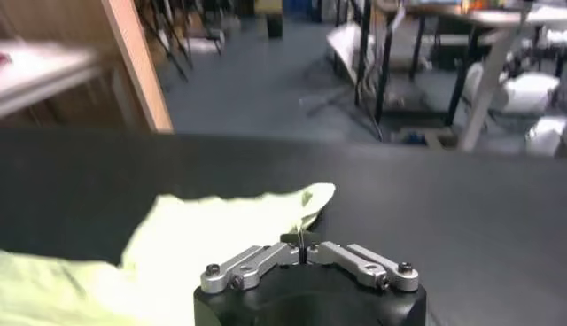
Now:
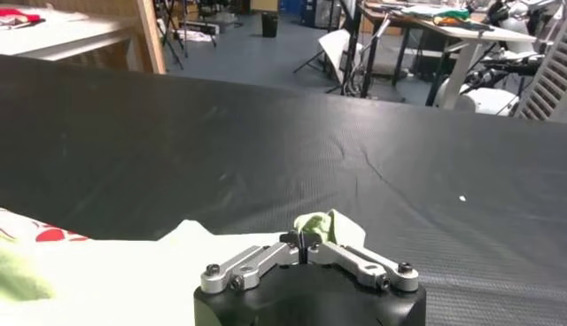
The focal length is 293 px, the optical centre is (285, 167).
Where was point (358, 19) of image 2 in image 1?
[368, 12]
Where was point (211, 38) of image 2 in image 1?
[215, 45]
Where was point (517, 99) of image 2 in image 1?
[558, 82]
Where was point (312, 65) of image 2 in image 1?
[322, 63]
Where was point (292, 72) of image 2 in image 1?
[302, 73]
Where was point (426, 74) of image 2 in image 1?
[447, 61]
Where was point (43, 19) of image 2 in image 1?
[10, 60]
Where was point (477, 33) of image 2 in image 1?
[518, 18]
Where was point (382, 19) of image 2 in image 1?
[395, 10]
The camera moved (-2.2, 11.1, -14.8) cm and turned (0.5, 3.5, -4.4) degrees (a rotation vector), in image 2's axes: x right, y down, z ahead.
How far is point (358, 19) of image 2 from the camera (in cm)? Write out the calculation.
Same point in image 1: (368, 12)
Lens distortion: small
Without the rotation = (368, 12) rotated by (-0.5, -3.5, 4.4) degrees = (360, 24)
Shift in y = 24 - 19 = 5 px, too small to triangulate
Estimated depth ≈ 199.6 cm
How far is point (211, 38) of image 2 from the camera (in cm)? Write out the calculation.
Same point in image 1: (215, 45)
Lens distortion: small
Without the rotation = (215, 45) rotated by (-0.5, -3.5, 4.4) degrees = (206, 40)
Shift in x = 206 - 211 = -5 px, too small to triangulate
Estimated depth ≈ 433.0 cm
